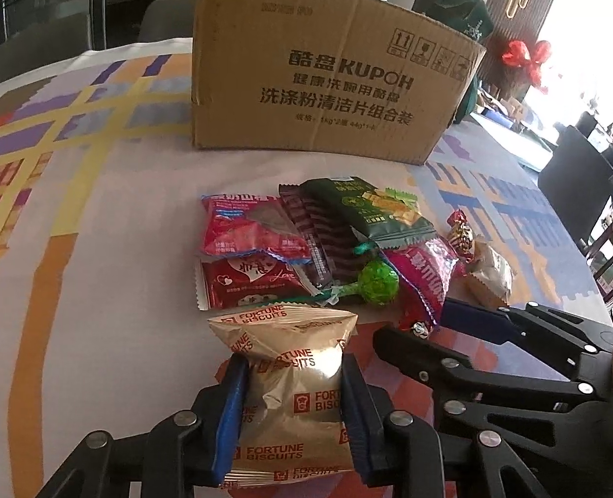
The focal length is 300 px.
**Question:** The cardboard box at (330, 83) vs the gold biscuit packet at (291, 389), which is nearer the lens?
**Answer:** The gold biscuit packet

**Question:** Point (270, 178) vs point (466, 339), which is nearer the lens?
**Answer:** Point (466, 339)

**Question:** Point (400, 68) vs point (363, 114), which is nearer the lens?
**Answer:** Point (400, 68)

